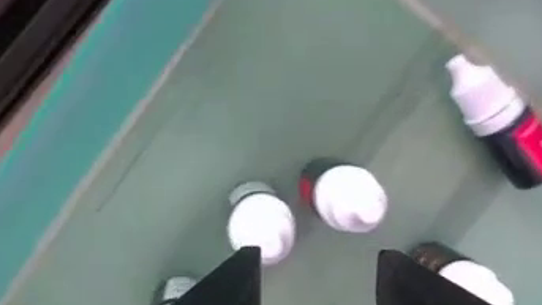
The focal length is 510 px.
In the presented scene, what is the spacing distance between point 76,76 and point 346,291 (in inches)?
4.39

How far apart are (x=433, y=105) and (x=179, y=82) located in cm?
8.4

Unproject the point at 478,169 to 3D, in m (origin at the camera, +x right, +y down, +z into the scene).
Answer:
(0.072, 0.006, 0.175)

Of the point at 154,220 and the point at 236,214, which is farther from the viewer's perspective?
the point at 154,220

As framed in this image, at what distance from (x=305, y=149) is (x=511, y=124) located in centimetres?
6.4

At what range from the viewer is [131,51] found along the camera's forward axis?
15.9cm

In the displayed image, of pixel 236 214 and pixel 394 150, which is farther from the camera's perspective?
pixel 394 150

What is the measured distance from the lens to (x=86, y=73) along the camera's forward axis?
0.517ft

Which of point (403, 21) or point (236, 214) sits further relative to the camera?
point (403, 21)

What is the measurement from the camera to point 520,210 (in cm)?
17.8

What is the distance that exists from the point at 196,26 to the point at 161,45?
1.2 centimetres

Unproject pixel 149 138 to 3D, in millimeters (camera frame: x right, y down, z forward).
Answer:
(-38, -4, 163)

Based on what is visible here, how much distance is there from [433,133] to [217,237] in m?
0.08

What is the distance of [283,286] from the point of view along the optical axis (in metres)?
0.17

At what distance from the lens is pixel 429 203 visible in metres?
0.17

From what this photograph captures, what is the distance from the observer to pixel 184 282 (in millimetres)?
163

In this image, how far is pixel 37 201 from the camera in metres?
0.16

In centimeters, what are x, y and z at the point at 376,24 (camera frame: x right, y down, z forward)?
(3.4, -4.1, 16.8)

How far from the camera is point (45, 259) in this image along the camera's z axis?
0.529ft

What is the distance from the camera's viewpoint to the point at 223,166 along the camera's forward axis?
0.17m

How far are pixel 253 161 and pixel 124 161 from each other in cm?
4.1
